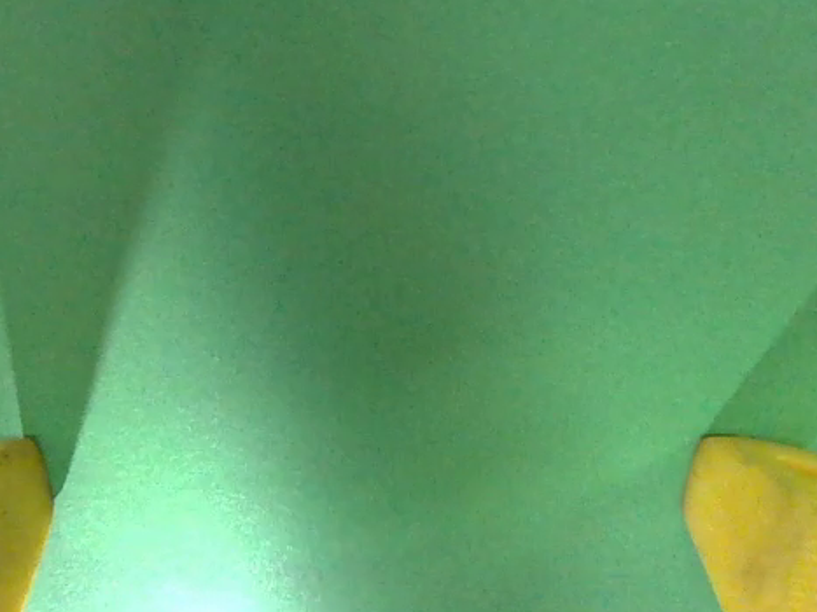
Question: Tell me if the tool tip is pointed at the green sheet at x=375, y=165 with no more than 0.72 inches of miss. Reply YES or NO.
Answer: NO.

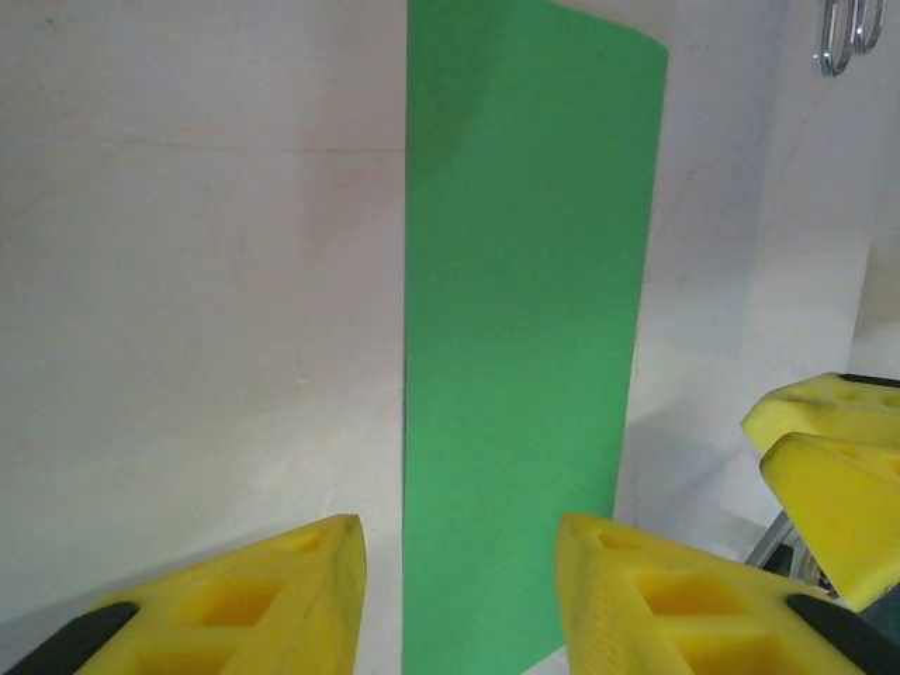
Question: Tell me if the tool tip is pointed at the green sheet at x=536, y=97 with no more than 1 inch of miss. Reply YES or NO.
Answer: NO.

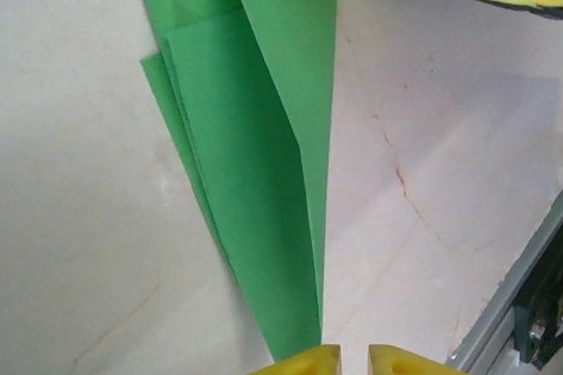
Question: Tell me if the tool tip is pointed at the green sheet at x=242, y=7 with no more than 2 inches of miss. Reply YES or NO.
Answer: NO.

